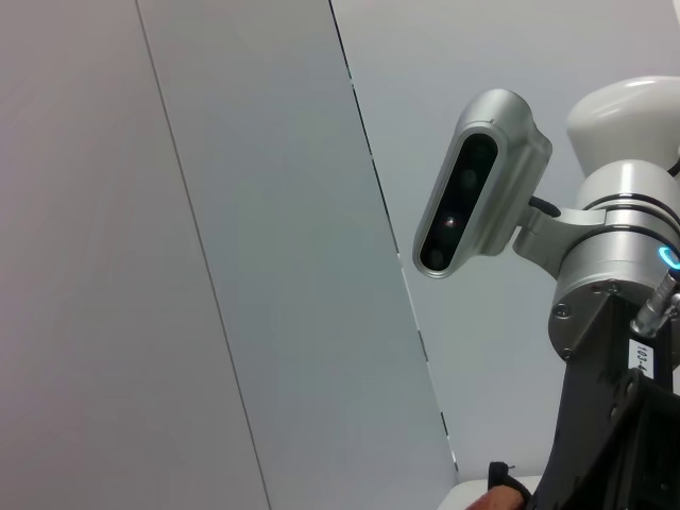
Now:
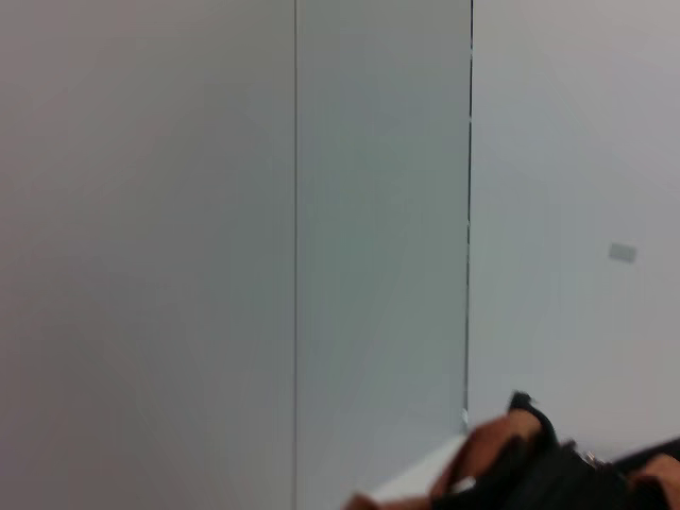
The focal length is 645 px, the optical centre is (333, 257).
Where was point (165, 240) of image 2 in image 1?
[82, 392]
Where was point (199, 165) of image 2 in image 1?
[101, 301]
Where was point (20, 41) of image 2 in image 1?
out of view
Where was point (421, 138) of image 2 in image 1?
[331, 201]
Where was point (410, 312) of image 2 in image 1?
[368, 375]
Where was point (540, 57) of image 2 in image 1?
[423, 95]
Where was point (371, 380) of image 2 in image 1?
[346, 459]
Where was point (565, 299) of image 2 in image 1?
[514, 317]
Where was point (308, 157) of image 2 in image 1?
[219, 255]
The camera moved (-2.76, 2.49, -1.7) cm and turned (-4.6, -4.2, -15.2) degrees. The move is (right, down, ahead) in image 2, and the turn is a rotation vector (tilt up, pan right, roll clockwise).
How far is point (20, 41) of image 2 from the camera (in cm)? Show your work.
In image 1: out of view, so can't triangulate
Depth by eye ≈ 38.1 cm
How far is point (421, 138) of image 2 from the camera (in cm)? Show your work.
In image 1: (331, 201)
Lens distortion: small
Corrected for the turn = (331, 201) rotated by (4.6, 4.2, 15.2) degrees = (400, 156)
Shift in x = 400 − 421 = -21 px
Pixels from centre = 400 − 333 = 67 px
Depth = (focal length × move right − pixels from centre × move ahead) ÷ shift = (645 × (-2.76) − 67 × (-1.7)) ÷ (-21) = (-1780.2 − (-113.9)) ÷ (-21) = -1666.3 ÷ (-21) = 79.3 cm
